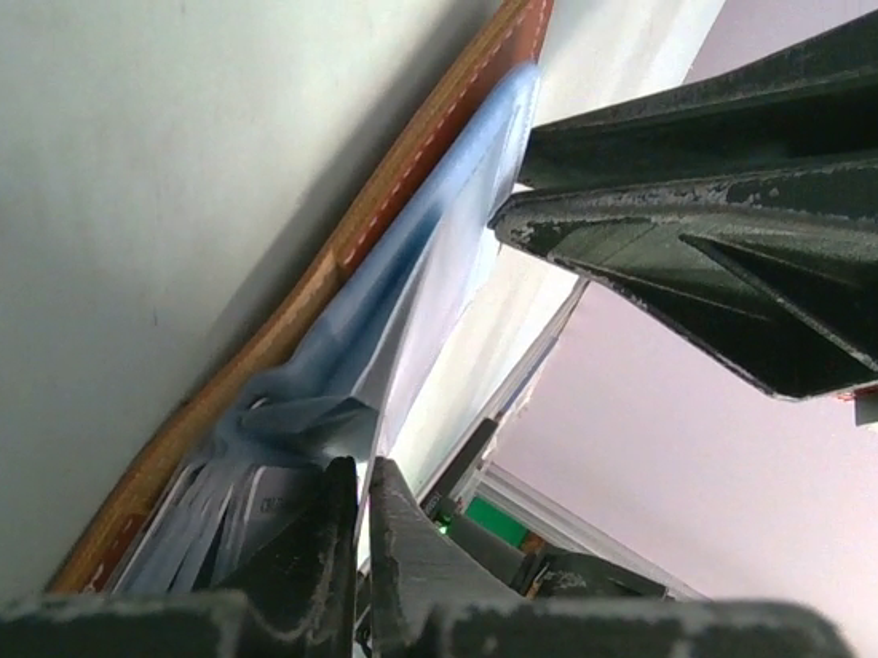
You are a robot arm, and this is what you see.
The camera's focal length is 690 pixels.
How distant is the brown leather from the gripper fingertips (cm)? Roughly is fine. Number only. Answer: 9
